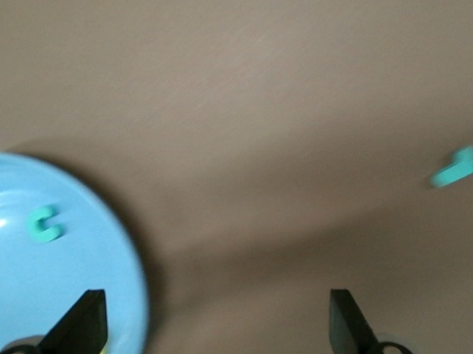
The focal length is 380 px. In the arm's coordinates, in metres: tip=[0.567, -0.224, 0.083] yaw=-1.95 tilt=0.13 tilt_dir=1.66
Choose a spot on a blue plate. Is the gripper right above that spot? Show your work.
Blue plate: pixel (2, 286)
Where the gripper would land: (243, 226)
Error right in the image ≈ -0.176 m
Error up in the image ≈ -0.045 m
Image right, in the arm's axes = (cos(yaw), sin(yaw)) = (cos(-1.95), sin(-1.95)) = (-0.370, -0.929)
Image up, in the arm's axes = (-sin(yaw), cos(yaw)) = (0.929, -0.370)
Move = error right · image right + error up · image up = -0.176 · (-0.370, -0.929) + (-0.045) · (0.929, -0.370) = (0.023, 0.180) m
New position = tip + move = (0.567, -0.224) + (0.023, 0.180) = (0.590, -0.044) m
Length of the move = √(0.023² + 0.180²) = 0.181 m
Lined up (within 0.02 m)? 0.181 ≥ 0.02, so no
